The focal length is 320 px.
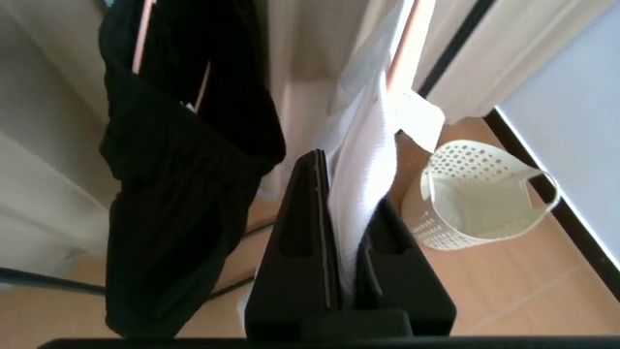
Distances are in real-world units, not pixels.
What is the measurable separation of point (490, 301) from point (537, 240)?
1.178 feet

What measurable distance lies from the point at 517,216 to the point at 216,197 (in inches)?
44.45

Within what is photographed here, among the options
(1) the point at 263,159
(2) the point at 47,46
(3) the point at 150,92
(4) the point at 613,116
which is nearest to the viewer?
(3) the point at 150,92

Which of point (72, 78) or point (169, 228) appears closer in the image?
point (169, 228)

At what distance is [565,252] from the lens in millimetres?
1308

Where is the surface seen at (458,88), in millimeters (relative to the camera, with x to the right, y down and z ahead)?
(523, -300, 1078)

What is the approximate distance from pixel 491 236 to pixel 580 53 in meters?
0.676

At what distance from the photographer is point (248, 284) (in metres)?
1.171

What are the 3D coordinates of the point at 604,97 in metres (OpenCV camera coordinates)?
(0.976, -0.256, 1.020)

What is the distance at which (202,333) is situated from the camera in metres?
1.087

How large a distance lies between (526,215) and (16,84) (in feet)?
4.339

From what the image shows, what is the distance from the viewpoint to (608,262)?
121.3 cm

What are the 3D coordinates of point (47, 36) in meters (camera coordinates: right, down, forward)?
(-0.361, -0.194, 0.435)

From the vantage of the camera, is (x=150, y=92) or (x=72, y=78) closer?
(x=150, y=92)

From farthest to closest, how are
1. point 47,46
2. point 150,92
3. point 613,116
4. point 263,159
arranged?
point 613,116, point 47,46, point 263,159, point 150,92

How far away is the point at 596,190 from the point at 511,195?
33.4 centimetres

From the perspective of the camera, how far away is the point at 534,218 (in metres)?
1.014

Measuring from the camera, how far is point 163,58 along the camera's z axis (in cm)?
27.4

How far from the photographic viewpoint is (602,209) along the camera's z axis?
3.801ft

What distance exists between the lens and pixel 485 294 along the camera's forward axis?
1.226 meters

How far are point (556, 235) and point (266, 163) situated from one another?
1524 millimetres

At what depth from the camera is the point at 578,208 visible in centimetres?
123.9

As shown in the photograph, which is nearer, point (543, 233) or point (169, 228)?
point (169, 228)
